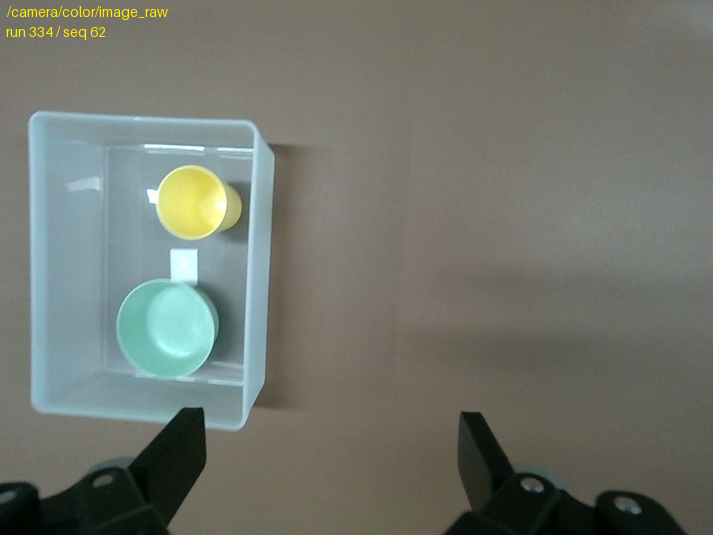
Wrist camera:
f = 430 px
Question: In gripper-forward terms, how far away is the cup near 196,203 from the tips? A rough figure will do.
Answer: Along where the gripper points, the separation between its tips and the cup near 196,203 is 37 centimeters.

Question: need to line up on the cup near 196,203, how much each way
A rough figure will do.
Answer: You point straight at the cup near 196,203 after moving 19 centimeters to the left and 11 centimeters up.

